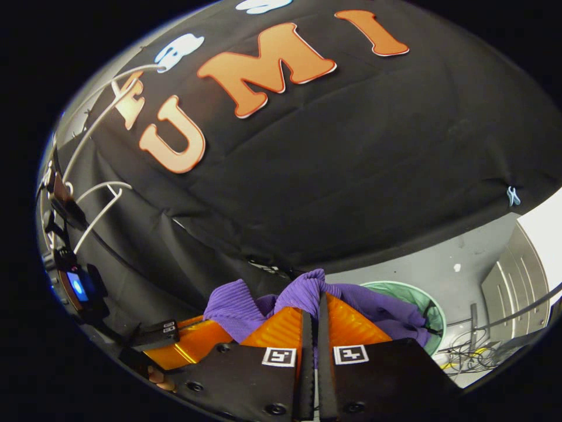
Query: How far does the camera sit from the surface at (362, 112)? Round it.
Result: About 20 in.
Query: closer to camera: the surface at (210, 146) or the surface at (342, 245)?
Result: The nearer one is the surface at (210, 146).
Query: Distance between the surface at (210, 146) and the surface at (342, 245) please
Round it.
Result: Approximately 33 in.
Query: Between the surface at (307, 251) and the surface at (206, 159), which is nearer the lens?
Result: I'd say the surface at (206, 159).
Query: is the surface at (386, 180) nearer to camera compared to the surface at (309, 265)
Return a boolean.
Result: True
